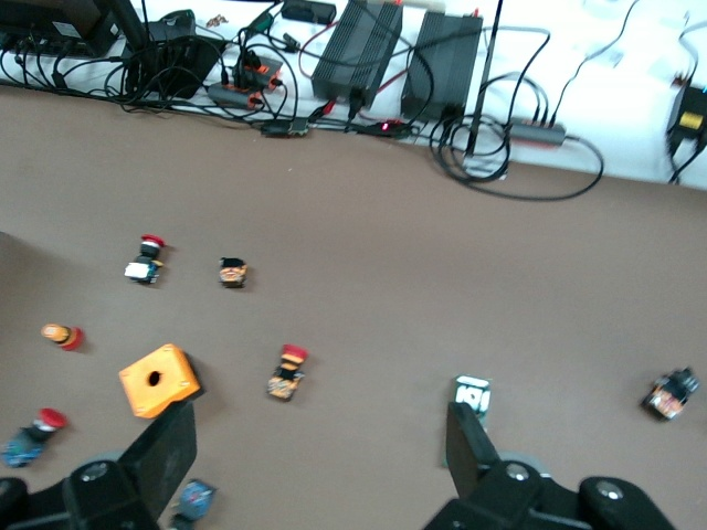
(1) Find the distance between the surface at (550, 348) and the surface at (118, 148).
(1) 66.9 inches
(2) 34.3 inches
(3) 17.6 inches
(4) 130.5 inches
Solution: (2) 34.3 inches
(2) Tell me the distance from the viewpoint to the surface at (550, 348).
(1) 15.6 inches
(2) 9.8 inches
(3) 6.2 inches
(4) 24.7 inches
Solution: (4) 24.7 inches
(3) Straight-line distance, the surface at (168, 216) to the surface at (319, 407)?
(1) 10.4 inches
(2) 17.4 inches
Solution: (2) 17.4 inches
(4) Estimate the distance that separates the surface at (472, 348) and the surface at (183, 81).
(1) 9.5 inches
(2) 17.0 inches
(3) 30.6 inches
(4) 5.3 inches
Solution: (3) 30.6 inches
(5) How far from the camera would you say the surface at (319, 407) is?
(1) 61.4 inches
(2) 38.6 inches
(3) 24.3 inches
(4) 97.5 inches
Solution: (3) 24.3 inches
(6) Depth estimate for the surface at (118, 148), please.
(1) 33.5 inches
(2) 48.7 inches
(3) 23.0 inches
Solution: (1) 33.5 inches
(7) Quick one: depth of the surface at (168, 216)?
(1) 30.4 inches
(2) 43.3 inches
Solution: (1) 30.4 inches
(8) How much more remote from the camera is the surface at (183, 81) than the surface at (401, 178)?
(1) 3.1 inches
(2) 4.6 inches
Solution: (2) 4.6 inches
